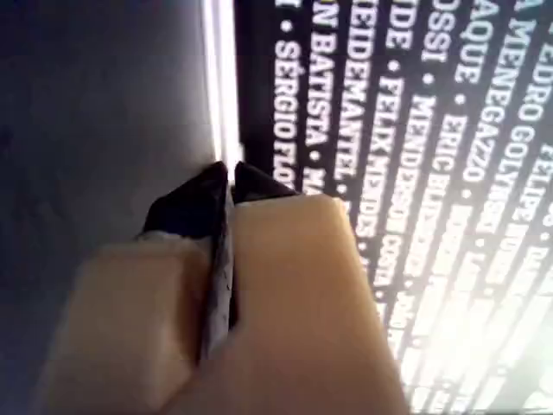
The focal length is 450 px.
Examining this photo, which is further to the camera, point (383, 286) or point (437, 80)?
point (383, 286)

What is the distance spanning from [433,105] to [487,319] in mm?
408

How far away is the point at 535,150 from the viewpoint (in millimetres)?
569

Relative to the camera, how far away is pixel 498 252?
67.4 centimetres

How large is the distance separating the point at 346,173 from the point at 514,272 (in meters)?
0.312

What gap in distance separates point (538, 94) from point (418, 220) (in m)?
0.232

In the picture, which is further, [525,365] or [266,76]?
[525,365]

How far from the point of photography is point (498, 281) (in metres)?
0.707

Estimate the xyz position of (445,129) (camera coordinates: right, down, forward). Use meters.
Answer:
(0.208, -0.125, 0.576)

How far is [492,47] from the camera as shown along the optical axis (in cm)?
50.6

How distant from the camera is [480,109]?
55.1cm

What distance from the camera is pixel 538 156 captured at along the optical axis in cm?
57.1

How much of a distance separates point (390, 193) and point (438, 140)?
10.5cm

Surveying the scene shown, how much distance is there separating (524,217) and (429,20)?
12.27 inches

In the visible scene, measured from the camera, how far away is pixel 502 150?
576mm

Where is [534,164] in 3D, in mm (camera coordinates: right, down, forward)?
(328, -80, 579)

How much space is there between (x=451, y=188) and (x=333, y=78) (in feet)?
0.750

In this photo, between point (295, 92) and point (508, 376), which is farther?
point (508, 376)

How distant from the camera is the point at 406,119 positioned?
1.898ft

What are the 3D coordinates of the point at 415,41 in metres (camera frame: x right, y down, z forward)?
(0.153, -0.215, 0.519)

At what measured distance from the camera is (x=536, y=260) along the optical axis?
2.192 ft
